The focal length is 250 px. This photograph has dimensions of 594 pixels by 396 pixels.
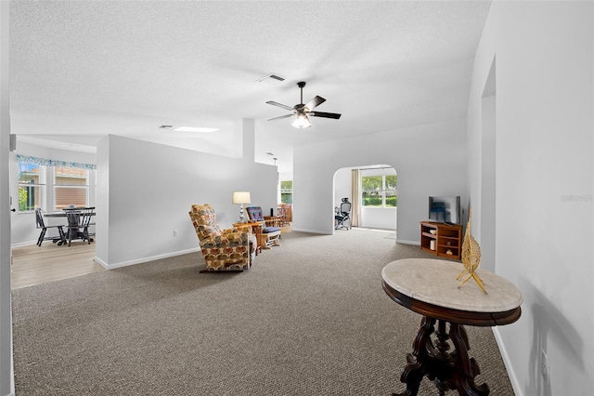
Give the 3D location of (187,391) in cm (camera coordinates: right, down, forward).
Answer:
(-64, 113, 143)

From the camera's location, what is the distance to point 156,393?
4.64 feet

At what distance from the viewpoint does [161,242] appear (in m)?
4.49

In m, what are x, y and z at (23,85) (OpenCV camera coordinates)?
(-3.81, -1.56, 3.42)

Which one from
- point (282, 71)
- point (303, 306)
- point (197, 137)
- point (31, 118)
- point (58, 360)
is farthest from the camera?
point (197, 137)

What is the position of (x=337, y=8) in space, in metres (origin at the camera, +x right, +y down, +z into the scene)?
(0.37, -1.73, 2.25)

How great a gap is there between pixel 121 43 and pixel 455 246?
5.83m

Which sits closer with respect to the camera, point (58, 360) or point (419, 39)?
point (58, 360)

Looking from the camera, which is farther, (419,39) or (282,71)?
(282,71)

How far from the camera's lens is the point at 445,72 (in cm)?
352

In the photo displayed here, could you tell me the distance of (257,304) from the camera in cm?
256

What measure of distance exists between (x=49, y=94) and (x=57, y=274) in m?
2.70

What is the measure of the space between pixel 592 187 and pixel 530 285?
71cm

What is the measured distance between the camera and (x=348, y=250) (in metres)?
5.15

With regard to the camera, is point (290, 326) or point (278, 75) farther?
point (278, 75)

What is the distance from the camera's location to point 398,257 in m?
4.59

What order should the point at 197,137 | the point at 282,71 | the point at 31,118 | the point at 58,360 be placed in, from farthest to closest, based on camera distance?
the point at 197,137, the point at 31,118, the point at 282,71, the point at 58,360

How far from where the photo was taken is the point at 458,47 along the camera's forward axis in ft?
9.50

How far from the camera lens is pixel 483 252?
99.3 inches

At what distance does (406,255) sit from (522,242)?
3634mm

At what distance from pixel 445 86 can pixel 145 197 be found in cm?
537

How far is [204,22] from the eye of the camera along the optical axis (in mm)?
2408

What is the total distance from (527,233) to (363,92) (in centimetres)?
366
